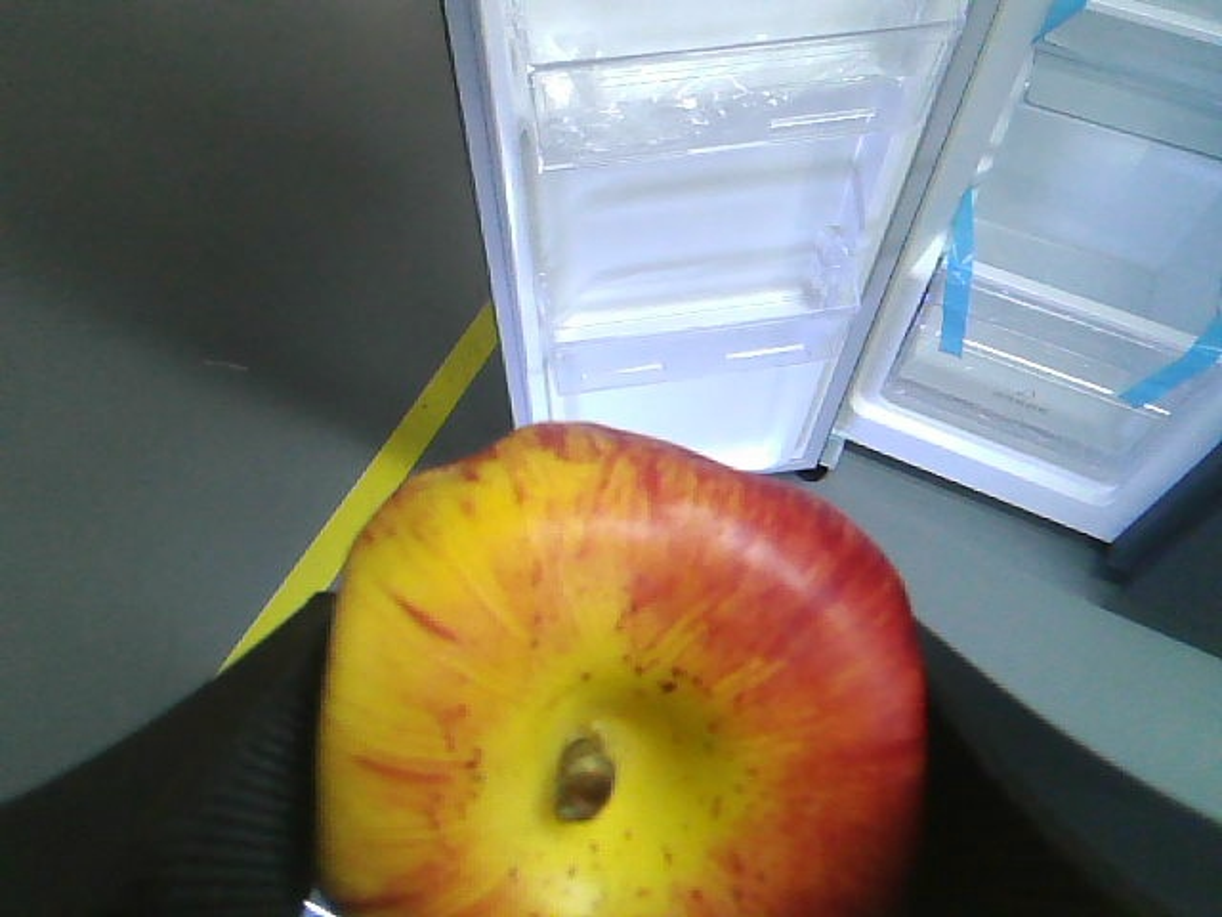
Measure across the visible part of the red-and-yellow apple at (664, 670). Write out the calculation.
True size ≈ 6.0 cm
Opposite edges: (329, 670), (921, 670)
Size in pixels = 921 − 329 = 592 px
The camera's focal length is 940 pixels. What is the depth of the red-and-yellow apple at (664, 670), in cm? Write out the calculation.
Distance from the camera = focal length × true size / size in pixels = 940 × 6.0 / 592 = 9.5 cm
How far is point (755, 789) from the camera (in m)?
0.093
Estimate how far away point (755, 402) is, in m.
1.084
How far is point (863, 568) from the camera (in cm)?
10.1
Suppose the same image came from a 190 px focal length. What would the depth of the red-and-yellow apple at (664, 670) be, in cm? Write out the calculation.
Distance from the camera = focal length × true size / size in pixels = 190 × 6.0 / 592 = 1.9 cm
